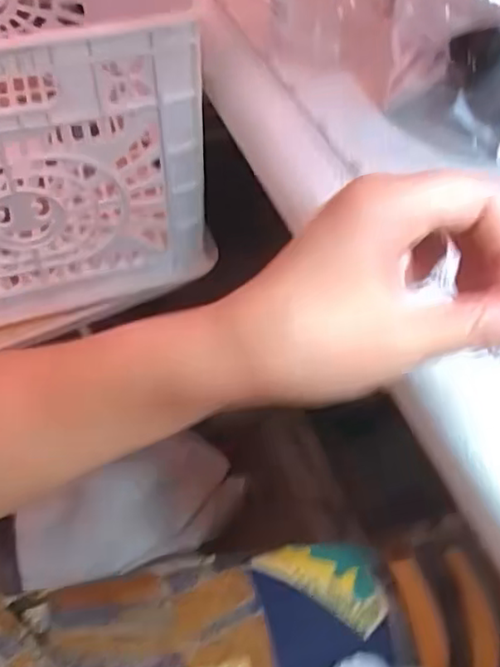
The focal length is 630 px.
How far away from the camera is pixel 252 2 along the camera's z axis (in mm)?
744

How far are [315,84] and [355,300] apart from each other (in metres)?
0.298

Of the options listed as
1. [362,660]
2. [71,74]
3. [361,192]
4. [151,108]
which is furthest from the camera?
[151,108]

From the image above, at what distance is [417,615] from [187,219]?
1.207 feet

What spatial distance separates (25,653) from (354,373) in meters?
0.292

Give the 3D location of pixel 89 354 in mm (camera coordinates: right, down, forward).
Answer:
(-63, 7, 254)

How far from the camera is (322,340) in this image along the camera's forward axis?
0.212 meters

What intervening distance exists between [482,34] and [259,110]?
0.189m

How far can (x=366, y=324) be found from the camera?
0.209 metres

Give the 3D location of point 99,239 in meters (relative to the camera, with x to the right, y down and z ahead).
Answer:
(-0.139, -0.089, 0.582)

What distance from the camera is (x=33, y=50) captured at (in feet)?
1.345

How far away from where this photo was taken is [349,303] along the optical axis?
0.210 m

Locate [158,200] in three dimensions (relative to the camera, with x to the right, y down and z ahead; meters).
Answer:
(-0.082, -0.122, 0.567)

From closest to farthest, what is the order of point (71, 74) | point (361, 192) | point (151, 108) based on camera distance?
point (361, 192), point (71, 74), point (151, 108)

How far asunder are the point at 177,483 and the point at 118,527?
87 mm

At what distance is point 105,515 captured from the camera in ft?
2.715

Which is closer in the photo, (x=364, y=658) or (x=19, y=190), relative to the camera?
(x=364, y=658)

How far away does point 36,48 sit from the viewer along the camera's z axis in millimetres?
409

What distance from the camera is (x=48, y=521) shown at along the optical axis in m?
0.814

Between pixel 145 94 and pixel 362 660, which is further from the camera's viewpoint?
pixel 145 94

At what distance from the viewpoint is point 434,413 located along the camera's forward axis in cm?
30.0

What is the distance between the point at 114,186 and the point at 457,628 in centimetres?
39.9

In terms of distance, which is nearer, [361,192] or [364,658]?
[361,192]
